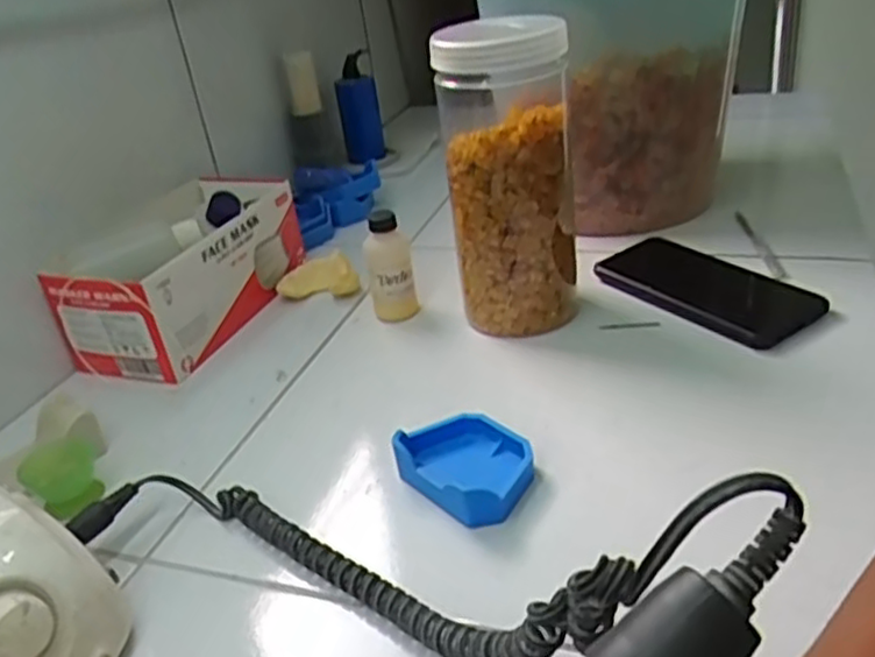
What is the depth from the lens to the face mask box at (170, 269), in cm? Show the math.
Opposite edges: (66, 347), (295, 210)
Actual span across the line of sight ≈ 22.5 cm
Span in the image = sqrt((295 - 66)^2 + (347 - 210)^2) = 267 px
Focal length ≈ 760 px
Distance from the camera = focal length * actual span / span in the image = 760 * 22.5 / 267 = 64.0 cm
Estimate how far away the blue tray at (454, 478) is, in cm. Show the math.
Opposite edges: (397, 469), (535, 469)
Actual span across the line of sight ≈ 7.8 cm
Span in the image = 535 - 397 = 138 px
Distance from the camera = focal length * actual span / span in the image = 760 * 7.8 / 138 = 43.0 cm
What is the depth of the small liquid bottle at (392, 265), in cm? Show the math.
Opposite edges: (380, 208), (399, 321)
Actual span across the line of sight ≈ 9.1 cm
Span in the image = sqrt((399 - 380)^2 + (321 - 208)^2) = 115 px
Distance from the camera = focal length * actual span / span in the image = 760 * 9.1 / 115 = 60.1 cm
